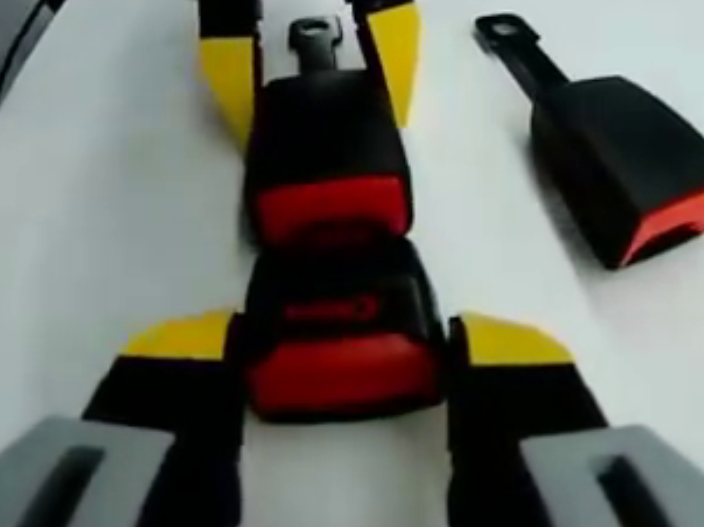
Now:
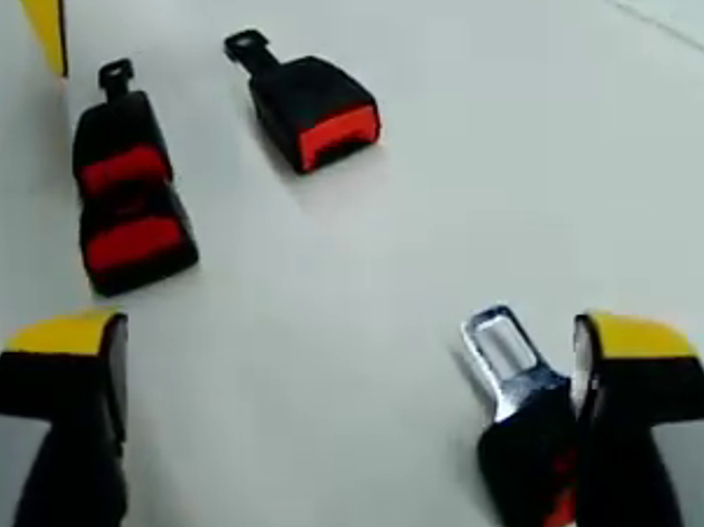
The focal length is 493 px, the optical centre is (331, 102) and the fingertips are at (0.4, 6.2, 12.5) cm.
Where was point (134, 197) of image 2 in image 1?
[355, 288]
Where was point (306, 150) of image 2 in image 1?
[638, 239]
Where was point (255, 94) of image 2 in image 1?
[541, 122]
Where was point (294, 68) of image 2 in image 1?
[609, 100]
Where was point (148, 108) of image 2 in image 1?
[373, 103]
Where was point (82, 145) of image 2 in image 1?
[263, 148]
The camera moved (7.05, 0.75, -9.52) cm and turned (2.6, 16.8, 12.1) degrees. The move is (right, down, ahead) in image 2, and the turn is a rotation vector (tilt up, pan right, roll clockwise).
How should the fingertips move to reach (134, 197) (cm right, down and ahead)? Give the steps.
In image 1: (355, 288)
Lens distortion: large, but it mostly cancels out here
Without the rotation = (355, 288) rotated by (-2.6, -16.8, -12.1) degrees = (251, 324)
Shift in y = 324 − 197 = 127 px
Pixels from centre = 324 − 102 = 222 px
Depth = (focal length × move down − pixels from centre × move ahead) ÷ shift = (493 × 0.75 − 222 × (-9.52)) ÷ 127 = (369.75 − (-2113.44)) ÷ 127 = 2483.19 ÷ 127 = 19.6 cm
Right of the camera ≈ -8.4 cm
Down from the camera ≈ 4.0 cm
Offset = (right, down, depth) − fingertips = (-8.4, 4.0, 19.6) − (0.4, 6.2, 12.5) = (-8.8, -2.2, 7.1) cm
If I closed now, would that point be between the fingertips? no
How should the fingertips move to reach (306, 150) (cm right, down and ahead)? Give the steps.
In image 1: (638, 239)
Lens distortion: too large to triangulate
Estimated depth ≈ 23.5 cm
Right of the camera = (x − centre x) × depth ÷ focal length = (306 − 331) × 23.5 ÷ 493 = -1.2 cm
Down from the camera = (y − centre y) × depth ÷ focal length = (150 − 102) × 23.5 ÷ 493 = 2.3 cm
Offset = (right, down, depth) − fingertips = (-1.2, 2.3, 23.5) − (0.4, 6.2, 12.5) = (-1.6, -3.9, 11.0) cm
If I closed now, would that point be between the fingertips? no
